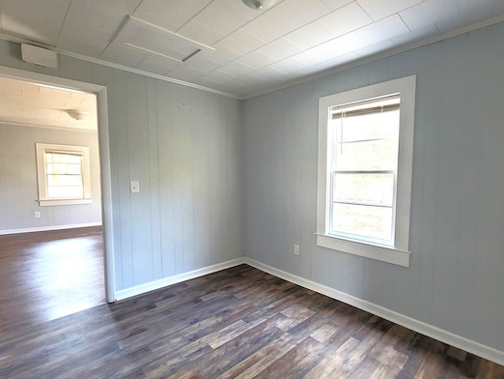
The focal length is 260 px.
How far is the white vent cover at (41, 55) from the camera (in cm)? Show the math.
Opposite edges: (20, 51), (58, 60)
Physical size ≈ 33.3 cm
Size in pixels = √((58 - 20)² + (60 - 51)²) = 39 px
Depth = focal length · physical size / size in pixels = 260 · 33.3 / 39 = 222.0 cm
